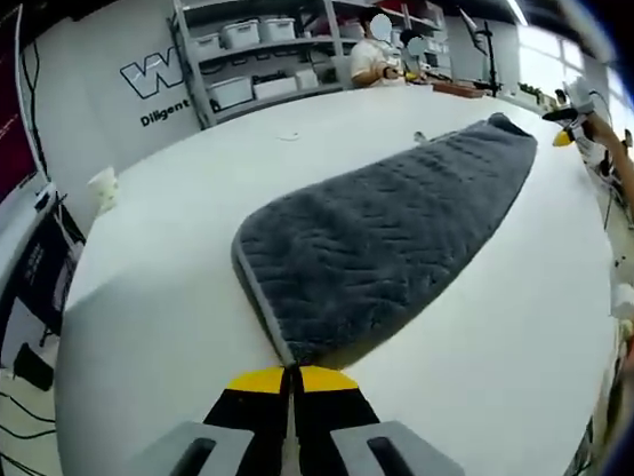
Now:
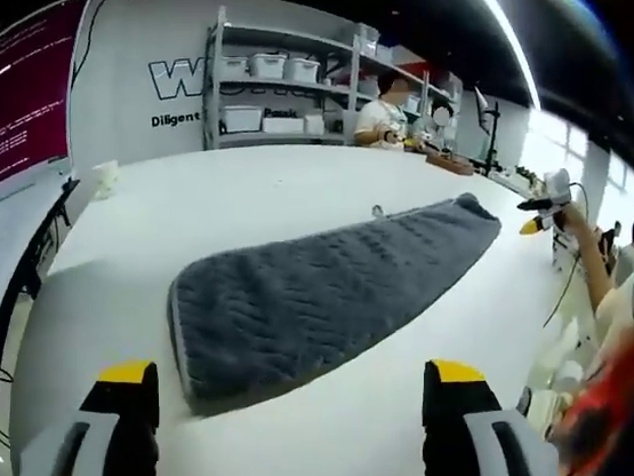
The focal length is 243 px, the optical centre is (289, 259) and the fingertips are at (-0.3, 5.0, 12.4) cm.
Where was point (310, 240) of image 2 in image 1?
[369, 168]
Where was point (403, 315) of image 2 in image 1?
[486, 226]
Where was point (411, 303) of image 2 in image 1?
[489, 215]
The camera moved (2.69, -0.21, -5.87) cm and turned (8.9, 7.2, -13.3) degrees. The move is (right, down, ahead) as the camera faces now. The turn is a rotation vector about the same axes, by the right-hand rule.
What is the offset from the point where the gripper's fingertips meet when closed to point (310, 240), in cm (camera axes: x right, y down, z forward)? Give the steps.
Same point in image 1: (369, 168)
Lens distortion: too large to triangulate
Depth by eye ~ 31.2 cm
Right of the camera = (x - centre x) * depth / focal length = (310 - 289) * 31.2 / 243 = 2.7 cm
Down from the camera = (y - centre y) * depth / focal length = (240 - 259) * 31.2 / 243 = -2.4 cm
Offset = (right, down, depth) - fingertips = (2.7, -2.4, 31.2) - (-0.3, 5.0, 12.4) = (3.0, -7.4, 18.8) cm
Is that point where the fingertips would close? no
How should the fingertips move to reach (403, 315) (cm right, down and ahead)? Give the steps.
Same point in image 1: (486, 226)
Lens distortion: too large to triangulate
Depth by eye ~ 21.0 cm
Right of the camera ~ 10.9 cm
Down from the camera ~ 5.3 cm
Offset = (right, down, depth) - fingertips = (10.9, 5.3, 21.0) - (-0.3, 5.0, 12.4) = (11.2, 0.3, 8.6) cm
Is that point where the fingertips would close? no
